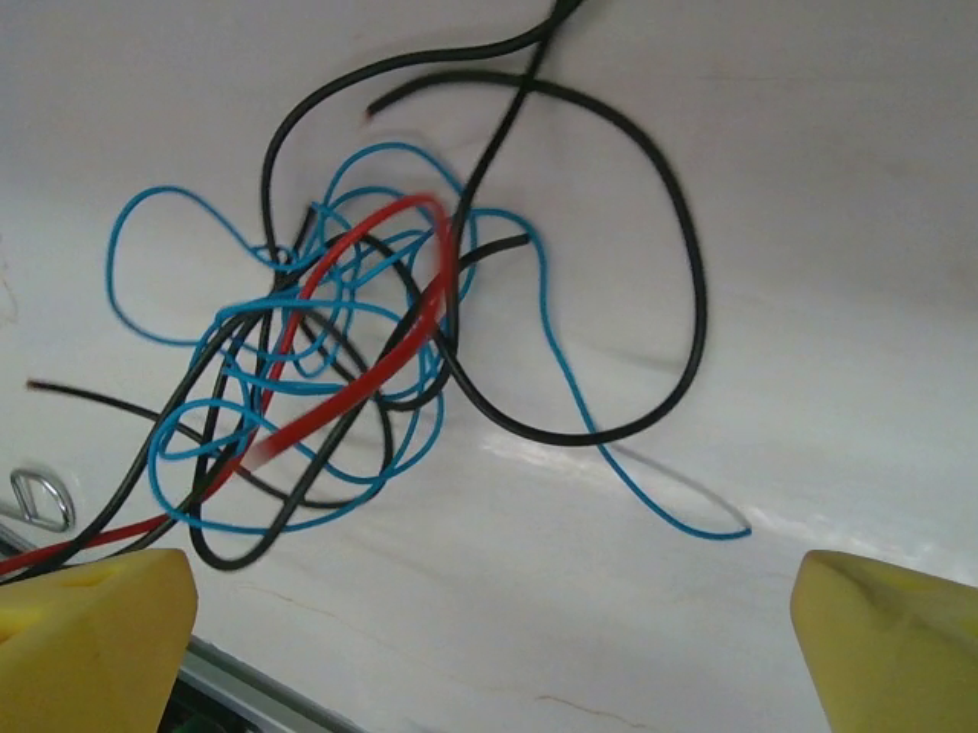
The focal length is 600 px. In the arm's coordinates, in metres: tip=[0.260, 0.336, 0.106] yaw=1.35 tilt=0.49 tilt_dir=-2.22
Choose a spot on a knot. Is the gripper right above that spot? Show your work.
Knot: pixel (329, 367)
Where the gripper would land: (632, 408)
Offset right in the picture ≈ -0.109 m
Offset up in the picture ≈ -0.001 m
Picture right, in the arm's axes = (cos(yaw), sin(yaw)) = (cos(1.35), sin(1.35)) = (0.219, 0.976)
Picture up, in the arm's axes = (-sin(yaw), cos(yaw)) = (-0.976, 0.219)
Move = offset right × picture right + offset up × picture up = -0.109 × (0.219, 0.976) + (-0.001) × (-0.976, 0.219) = (-0.023, -0.107) m
New position = tip + move = (0.260, 0.336) + (-0.023, -0.107) = (0.237, 0.229) m
Distance to move = √((-0.023)² + (-0.107)²) = 0.109 m
Lined up (within 0.02 m)? 0.109 ≥ 0.02, so no
